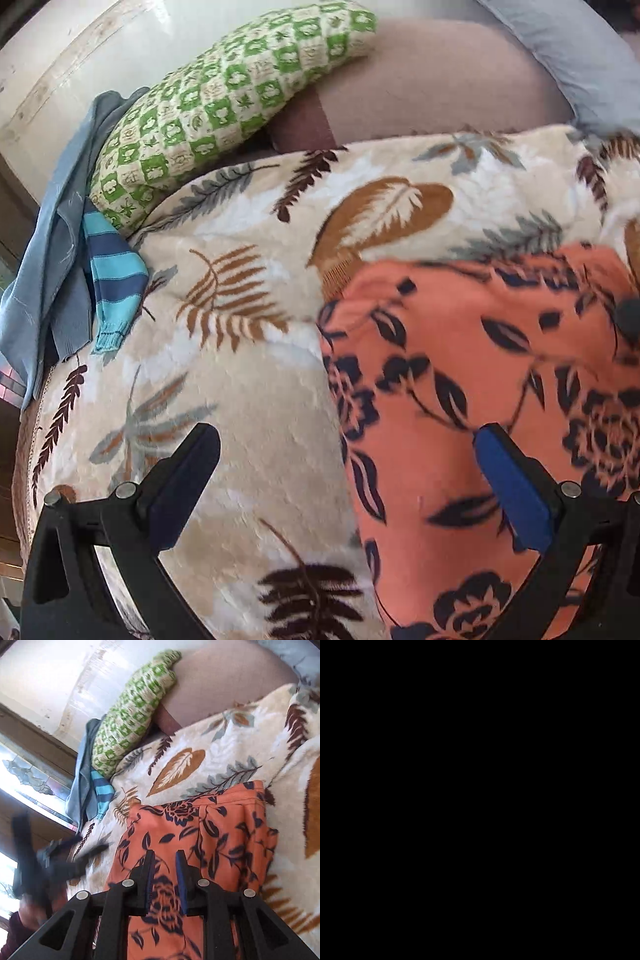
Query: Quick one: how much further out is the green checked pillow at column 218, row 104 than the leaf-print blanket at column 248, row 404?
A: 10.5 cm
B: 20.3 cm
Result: A
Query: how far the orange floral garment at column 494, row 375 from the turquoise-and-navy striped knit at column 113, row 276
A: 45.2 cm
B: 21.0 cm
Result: A
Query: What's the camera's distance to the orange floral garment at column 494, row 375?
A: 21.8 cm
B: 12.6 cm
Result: B
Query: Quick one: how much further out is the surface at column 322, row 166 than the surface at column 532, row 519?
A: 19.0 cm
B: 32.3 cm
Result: B
